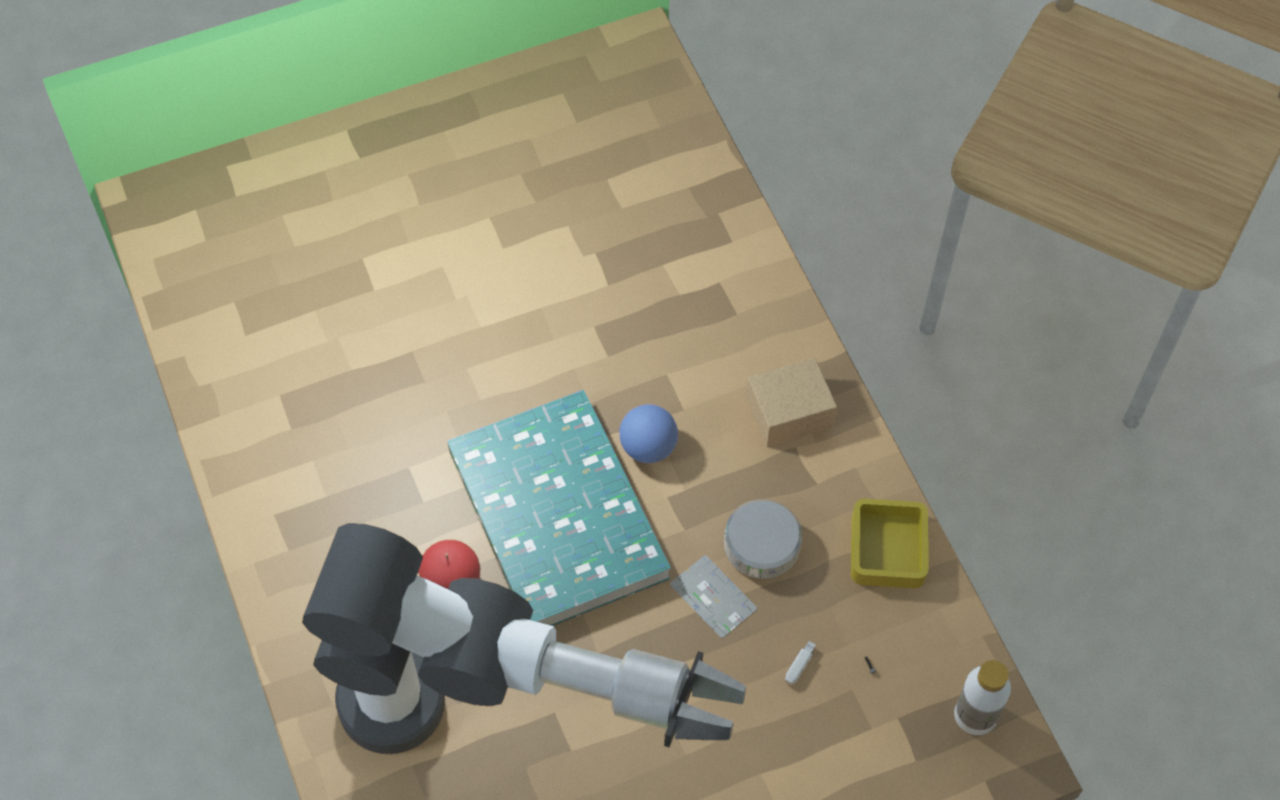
Query: I'm wondering how far the card at pixel (713,596) is from pixel (445,642). [m]
Result: 0.41
Query: Let me know the depth of the card at pixel (713,596). [m]
Result: 2.16
Query: How far from the book at pixel (558,509) is the plug at pixel (799,664)? [m]
Result: 0.32
Query: Measure the straight-line distance from pixel (324,527) to the can at pixel (762,538). [m]
Result: 0.49
Query: Please report the distance between the lens and the can at pixel (762,538). [m]
Result: 2.15
